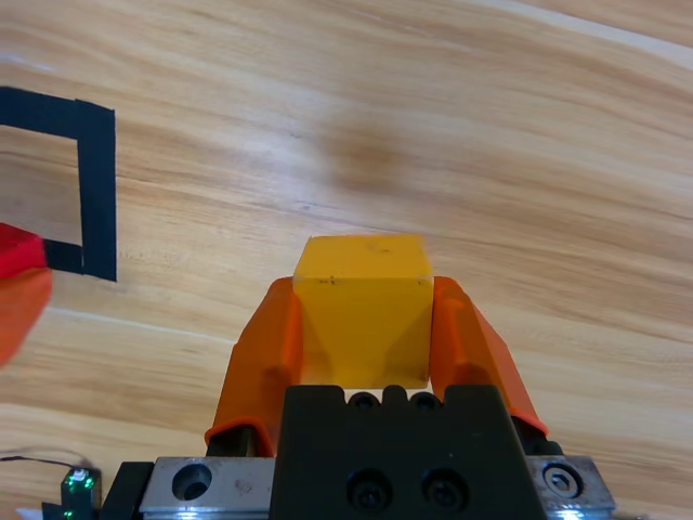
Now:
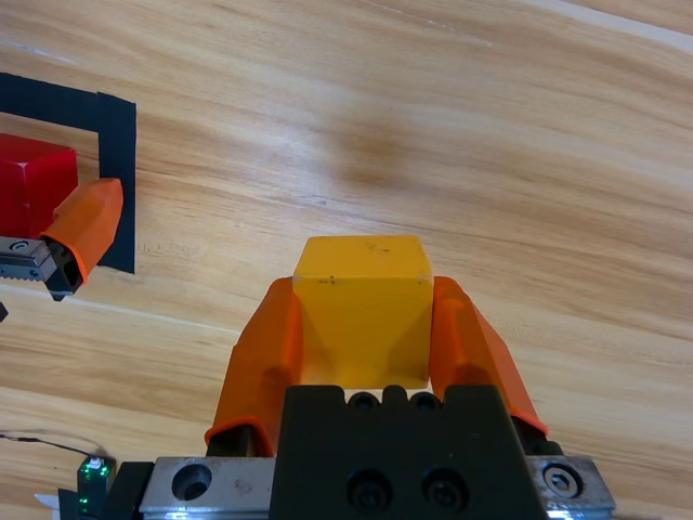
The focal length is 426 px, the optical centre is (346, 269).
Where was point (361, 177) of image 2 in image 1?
[343, 181]
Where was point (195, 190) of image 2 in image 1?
[177, 196]
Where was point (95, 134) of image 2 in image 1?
[74, 142]
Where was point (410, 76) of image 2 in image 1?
[390, 81]
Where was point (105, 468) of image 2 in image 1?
[90, 480]
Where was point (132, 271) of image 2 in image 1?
[114, 279]
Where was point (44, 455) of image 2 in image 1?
[27, 469]
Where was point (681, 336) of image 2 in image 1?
[662, 335]
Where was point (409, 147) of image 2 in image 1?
[391, 152]
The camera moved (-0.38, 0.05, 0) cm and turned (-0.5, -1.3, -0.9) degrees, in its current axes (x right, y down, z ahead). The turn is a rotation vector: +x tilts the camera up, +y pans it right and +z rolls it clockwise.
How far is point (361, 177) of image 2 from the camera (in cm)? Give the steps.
Match in image 1: (343, 181)
Lens distortion: small
Without the rotation = (343, 181) rotated by (0.5, 1.3, 0.9) degrees = (354, 177)
Disparity in x = 354 - 361 = -7 px, too small to triangulate
Depth ≈ 23.1 cm
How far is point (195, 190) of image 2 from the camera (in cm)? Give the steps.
Match in image 1: (177, 196)
Lens distortion: small
Without the rotation = (177, 196) rotated by (0.5, 1.3, 0.9) degrees = (189, 190)
Disparity in x = 189 - 195 = -6 px, too small to triangulate
Depth ≈ 23.7 cm
